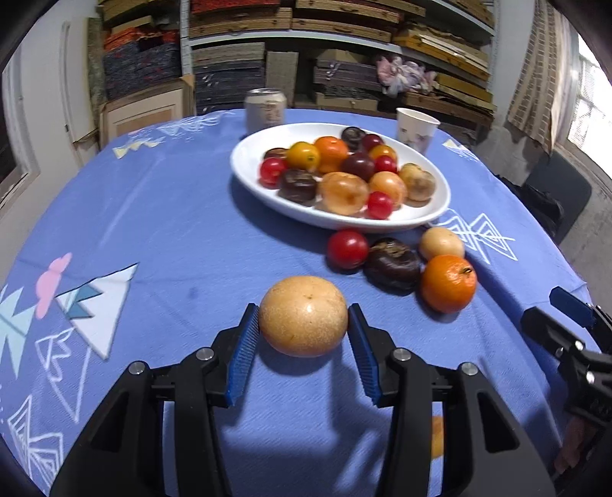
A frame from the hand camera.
With equal real widths, which would appear wider in the image: the tan round fruit at (x=302, y=311) or the paper cup at (x=417, y=128)?
=> the tan round fruit
The arm sets a ruler down so it separates the tan round fruit at (x=302, y=311) from the paper cup at (x=417, y=128). Which side of the ruler is the tan round fruit at (x=302, y=311) on in the image, left or right?
=> left
For which would a laser rangefinder at the camera measure a shorter light flight time: the red tomato at (x=347, y=246) or the paper cup at (x=417, y=128)?
=> the red tomato
If the paper cup at (x=417, y=128) is handed over to where the tan round fruit at (x=302, y=311) sits, which way does it travel in the image, left or right?
=> left
